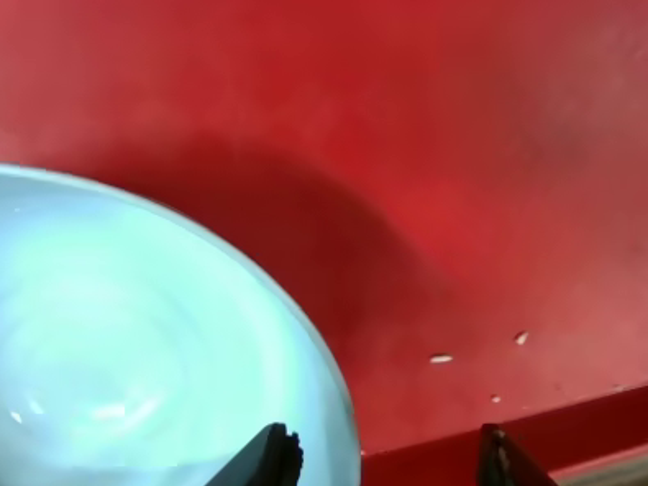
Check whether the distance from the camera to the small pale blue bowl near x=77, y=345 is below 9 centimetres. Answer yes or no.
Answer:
No.
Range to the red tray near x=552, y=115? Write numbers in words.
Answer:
Fourteen centimetres.
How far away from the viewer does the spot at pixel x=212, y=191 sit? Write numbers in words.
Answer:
Thirteen centimetres.
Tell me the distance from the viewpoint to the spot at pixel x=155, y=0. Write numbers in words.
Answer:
Twelve centimetres.
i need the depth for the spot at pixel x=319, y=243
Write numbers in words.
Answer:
Fourteen centimetres.
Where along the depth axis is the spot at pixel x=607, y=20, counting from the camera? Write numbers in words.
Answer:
Thirteen centimetres.
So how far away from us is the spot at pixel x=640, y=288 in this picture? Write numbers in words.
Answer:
Fifteen centimetres.
